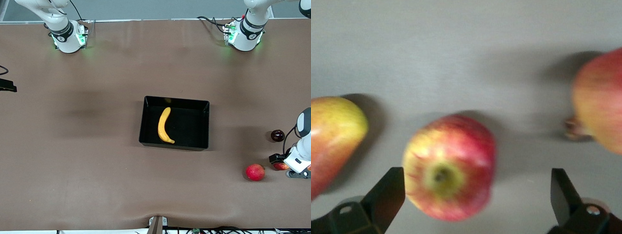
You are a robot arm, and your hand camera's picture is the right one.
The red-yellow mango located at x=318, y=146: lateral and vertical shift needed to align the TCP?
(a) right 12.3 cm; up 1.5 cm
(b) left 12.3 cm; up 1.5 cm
b

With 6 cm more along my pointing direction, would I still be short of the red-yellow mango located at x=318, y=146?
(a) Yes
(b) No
b

